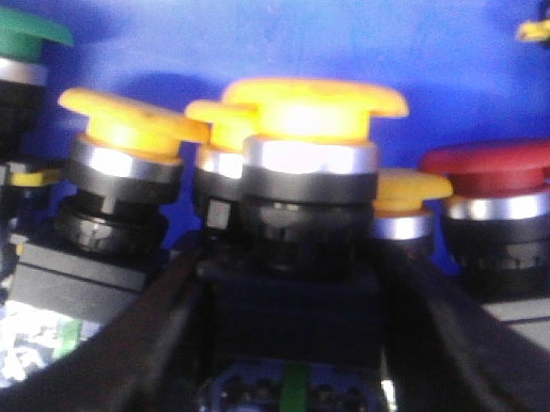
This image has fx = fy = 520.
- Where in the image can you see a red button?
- (498, 160)
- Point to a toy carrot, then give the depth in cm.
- no toy carrot visible
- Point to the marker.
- not in view
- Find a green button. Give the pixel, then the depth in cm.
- (1, 27), 12.5 cm
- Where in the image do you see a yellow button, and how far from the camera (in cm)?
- (311, 111), 9.4 cm
